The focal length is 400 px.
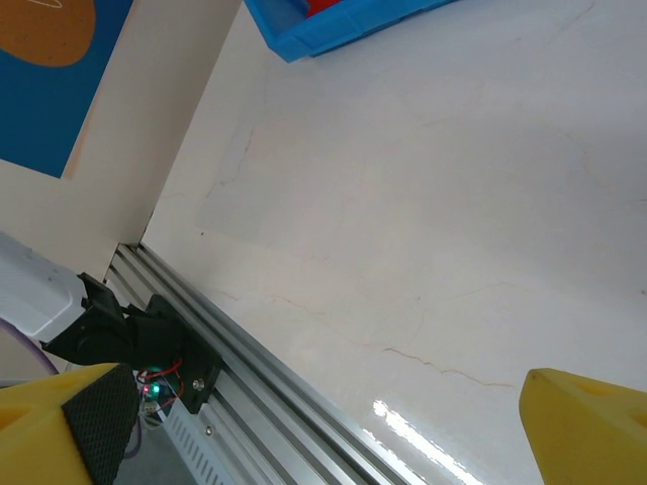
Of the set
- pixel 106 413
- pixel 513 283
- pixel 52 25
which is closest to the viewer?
pixel 106 413

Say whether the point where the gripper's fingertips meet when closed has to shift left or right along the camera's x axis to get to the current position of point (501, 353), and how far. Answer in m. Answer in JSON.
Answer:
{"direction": "right", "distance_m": 0.115}

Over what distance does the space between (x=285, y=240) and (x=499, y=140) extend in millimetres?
227

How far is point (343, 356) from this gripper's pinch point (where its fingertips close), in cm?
25.0

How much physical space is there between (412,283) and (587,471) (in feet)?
0.791

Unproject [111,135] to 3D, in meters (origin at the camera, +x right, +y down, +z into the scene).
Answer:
(-0.355, -0.181, 0.667)

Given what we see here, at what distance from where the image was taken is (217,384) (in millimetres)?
437

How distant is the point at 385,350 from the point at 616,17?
281 mm

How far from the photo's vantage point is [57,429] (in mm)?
68

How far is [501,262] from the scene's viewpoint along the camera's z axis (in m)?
0.270

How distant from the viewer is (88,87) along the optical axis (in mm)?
624

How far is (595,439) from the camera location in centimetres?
6.9

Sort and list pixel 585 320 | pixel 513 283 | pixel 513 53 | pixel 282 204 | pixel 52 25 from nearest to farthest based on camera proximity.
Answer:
pixel 585 320 → pixel 513 283 → pixel 513 53 → pixel 282 204 → pixel 52 25

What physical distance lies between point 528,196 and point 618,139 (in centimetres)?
5.9

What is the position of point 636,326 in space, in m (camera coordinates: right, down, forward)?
(0.171, 0.046, 0.213)

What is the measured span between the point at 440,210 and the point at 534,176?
7.0 cm

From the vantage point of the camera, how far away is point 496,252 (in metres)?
0.274

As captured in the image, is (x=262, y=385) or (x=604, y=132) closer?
(x=604, y=132)

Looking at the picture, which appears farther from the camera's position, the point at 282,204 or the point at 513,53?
the point at 282,204

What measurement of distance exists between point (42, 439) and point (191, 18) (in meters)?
0.791

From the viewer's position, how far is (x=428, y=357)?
0.286m

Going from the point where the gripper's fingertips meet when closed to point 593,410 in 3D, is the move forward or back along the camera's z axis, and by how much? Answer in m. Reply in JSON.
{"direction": "back", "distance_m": 0.024}

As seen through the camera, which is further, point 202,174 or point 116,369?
point 202,174

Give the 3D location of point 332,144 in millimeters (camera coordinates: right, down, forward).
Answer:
(11, -102, 416)

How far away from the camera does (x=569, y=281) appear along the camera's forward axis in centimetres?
24.0

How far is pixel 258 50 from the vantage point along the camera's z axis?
579mm

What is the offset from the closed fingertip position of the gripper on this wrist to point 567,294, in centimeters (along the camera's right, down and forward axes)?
(14.8, -0.2, 14.5)
